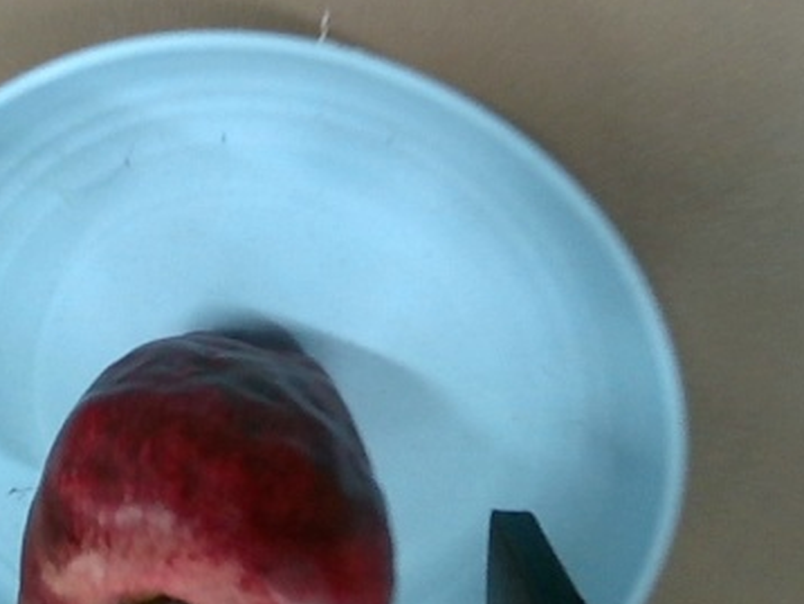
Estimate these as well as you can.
How far should the hand move laterally to line up with the blue plate at 156,187? Reply in plain English. Answer: Just about 0.020 meters left.
How far is the apple at 205,575 from my fingertips? Reply in plain English. Answer: It measures 0.026 meters.
Should the gripper go up or down in the onboard camera view so it's aimed squarely at the blue plate at 156,187? Reply in plain English. Answer: Should be up.
